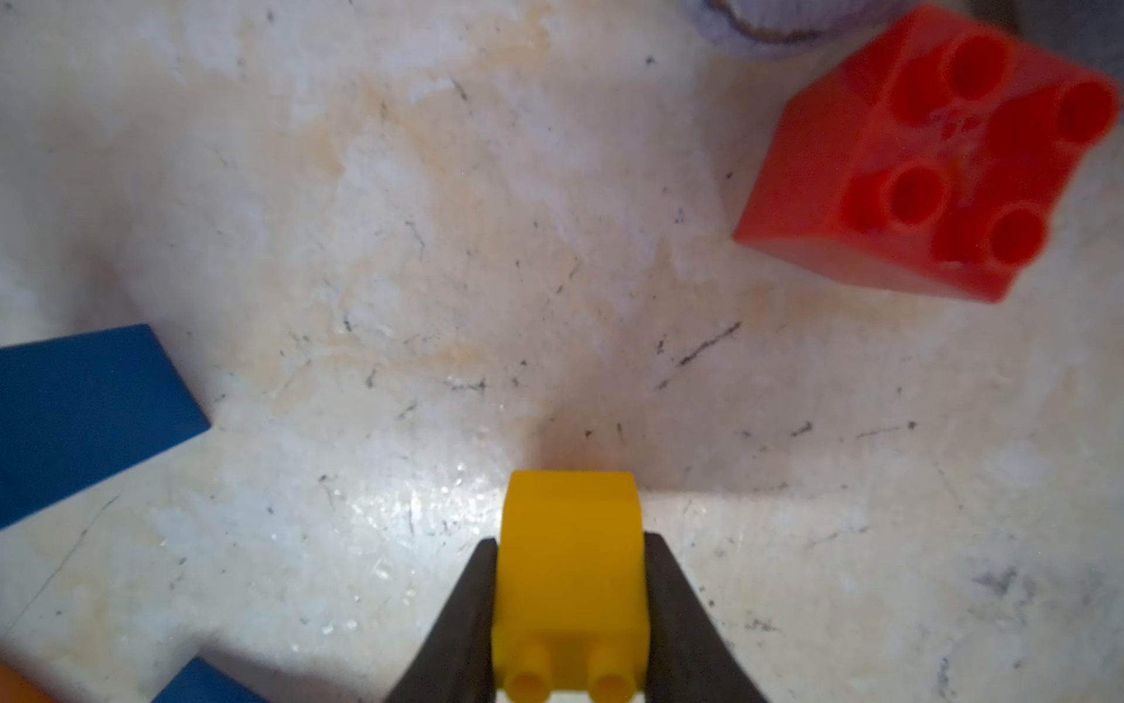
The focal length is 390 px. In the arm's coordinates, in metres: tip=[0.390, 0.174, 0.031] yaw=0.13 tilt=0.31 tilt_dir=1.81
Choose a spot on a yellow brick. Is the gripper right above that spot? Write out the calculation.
Yellow brick: at (571, 566)
Going straight down, the gripper lands at: (567, 570)
Gap right in the picture: about 0.000 m
Gap up in the picture: about 0.010 m
Picture right, in the arm's axes = (cos(yaw), sin(yaw)) = (cos(0.13), sin(0.13)) = (0.992, 0.130)
Picture up, in the arm's axes = (-sin(yaw), cos(yaw)) = (-0.130, 0.992)
Move = gap right * picture right + gap up * picture up = 0.000 * (0.992, 0.130) + 0.010 * (-0.130, 0.992) = (-0.001, 0.010) m
New position = tip + move = (0.390, 0.174) + (-0.001, 0.010) = (0.389, 0.184) m
Distance to move = sqrt((-0.001)^2 + 0.010^2) = 0.010 m
Lined up (within 0.02 m)? 0.010 < 0.02, so yes
